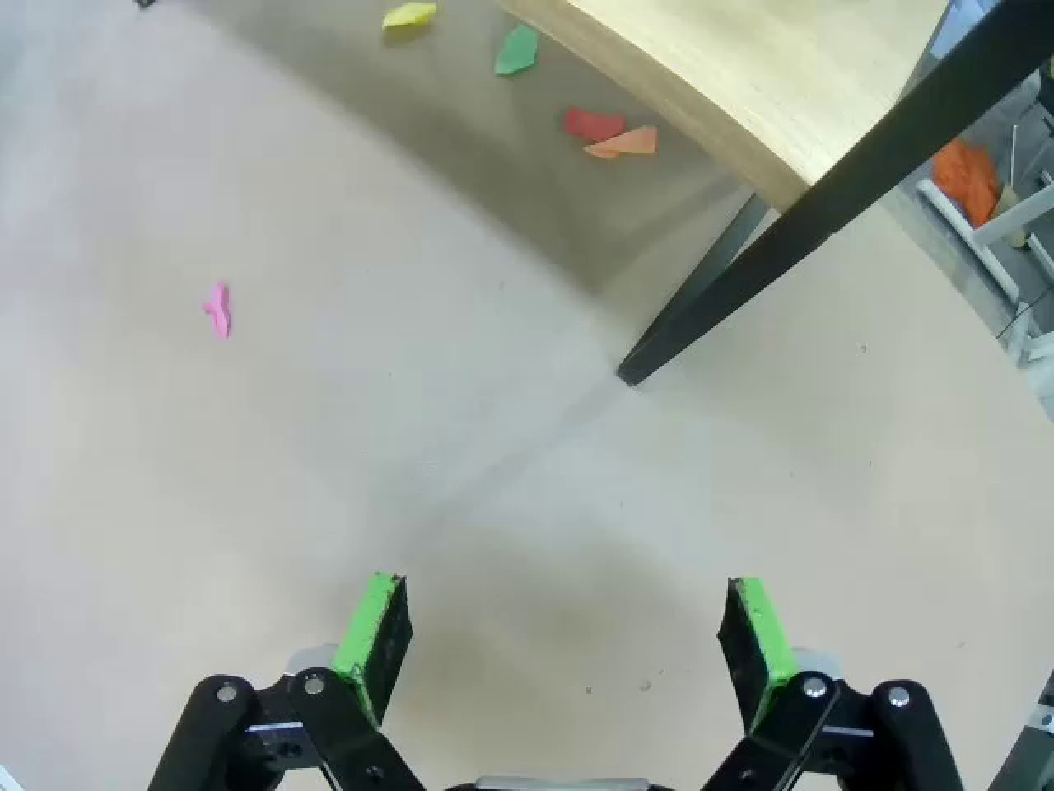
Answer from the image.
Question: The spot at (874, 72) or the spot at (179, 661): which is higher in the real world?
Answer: The spot at (874, 72)

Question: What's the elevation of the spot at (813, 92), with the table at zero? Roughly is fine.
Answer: 16 centimeters

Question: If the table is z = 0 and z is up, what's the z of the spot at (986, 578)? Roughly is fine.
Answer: 0 centimeters

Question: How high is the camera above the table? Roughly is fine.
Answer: 26 centimeters

